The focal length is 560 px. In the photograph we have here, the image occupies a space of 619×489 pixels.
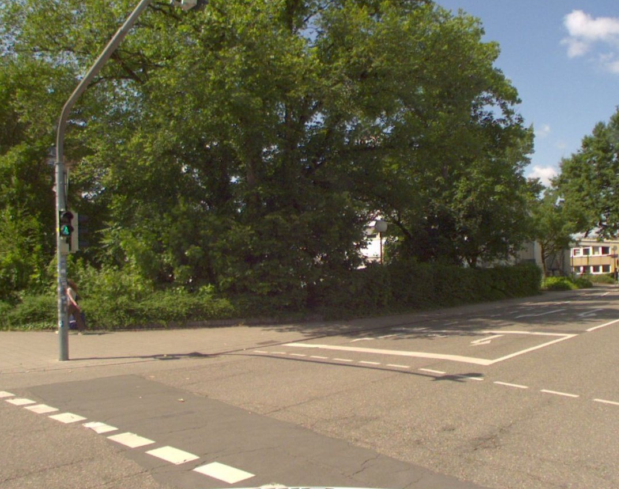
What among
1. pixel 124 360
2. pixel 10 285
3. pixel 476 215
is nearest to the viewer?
pixel 124 360

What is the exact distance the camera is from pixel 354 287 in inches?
831

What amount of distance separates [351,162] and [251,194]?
820 centimetres

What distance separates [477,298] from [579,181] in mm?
38915

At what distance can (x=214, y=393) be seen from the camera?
7505mm

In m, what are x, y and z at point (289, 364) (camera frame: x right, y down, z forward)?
(-0.40, 2.17, 10.11)

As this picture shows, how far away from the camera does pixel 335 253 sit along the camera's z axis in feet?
66.8

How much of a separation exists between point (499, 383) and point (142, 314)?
12171mm

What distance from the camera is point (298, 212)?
69.0 feet

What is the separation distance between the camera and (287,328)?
57.2 feet

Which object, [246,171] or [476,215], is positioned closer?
[246,171]

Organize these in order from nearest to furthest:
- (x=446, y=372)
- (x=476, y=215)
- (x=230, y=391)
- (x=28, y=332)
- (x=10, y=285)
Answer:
(x=230, y=391), (x=446, y=372), (x=28, y=332), (x=10, y=285), (x=476, y=215)

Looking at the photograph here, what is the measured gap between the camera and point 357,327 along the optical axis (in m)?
17.6

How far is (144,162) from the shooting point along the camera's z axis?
18.2 metres

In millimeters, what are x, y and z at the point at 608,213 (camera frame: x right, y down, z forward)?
(30368, -3060, 59112)

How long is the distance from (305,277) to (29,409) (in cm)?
1370

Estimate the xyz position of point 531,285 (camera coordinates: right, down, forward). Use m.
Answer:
(14.14, 2.64, 36.54)

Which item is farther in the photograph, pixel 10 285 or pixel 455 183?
pixel 455 183

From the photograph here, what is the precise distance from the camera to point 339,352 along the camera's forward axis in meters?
11.6

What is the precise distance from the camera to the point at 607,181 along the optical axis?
199ft

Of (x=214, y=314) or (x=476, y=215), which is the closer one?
(x=214, y=314)

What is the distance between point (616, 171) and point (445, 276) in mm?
39590

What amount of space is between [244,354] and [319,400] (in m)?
5.28
